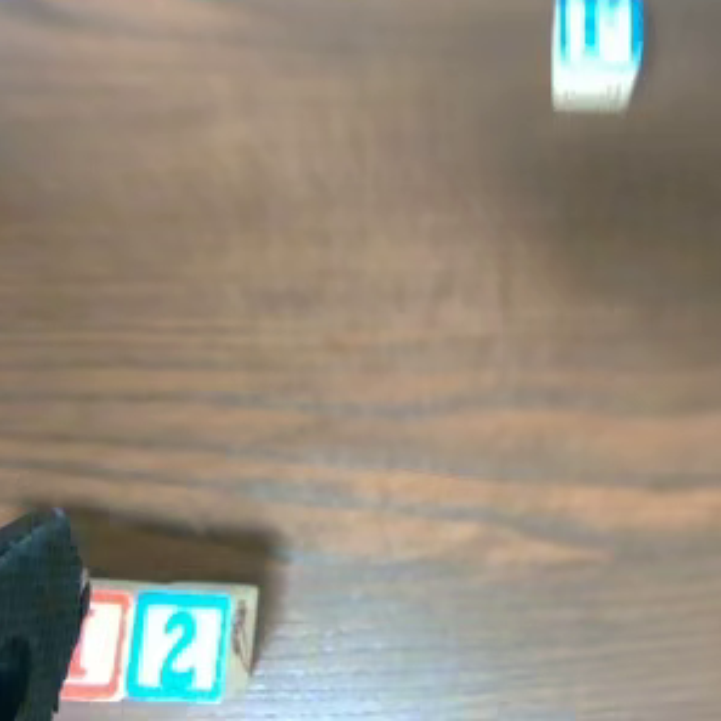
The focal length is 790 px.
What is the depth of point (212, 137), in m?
0.31
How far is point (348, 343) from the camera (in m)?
0.29
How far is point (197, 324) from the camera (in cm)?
29.2
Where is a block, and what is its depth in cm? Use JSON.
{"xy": [595, 40], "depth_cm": 28.3}
